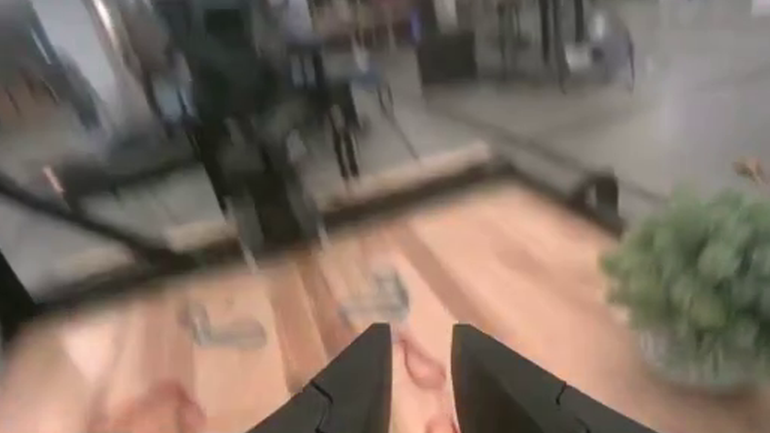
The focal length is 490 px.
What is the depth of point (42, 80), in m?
3.465
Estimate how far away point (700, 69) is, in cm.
363.1
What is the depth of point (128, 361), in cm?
52.9
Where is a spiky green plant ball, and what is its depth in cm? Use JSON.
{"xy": [731, 283], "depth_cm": 29.6}
